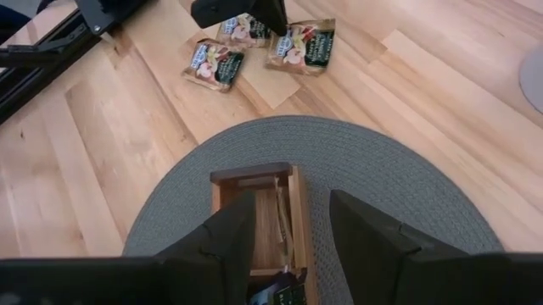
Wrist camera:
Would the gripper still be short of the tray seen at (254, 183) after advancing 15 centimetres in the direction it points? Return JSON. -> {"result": false}
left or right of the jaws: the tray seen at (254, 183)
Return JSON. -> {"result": "left"}
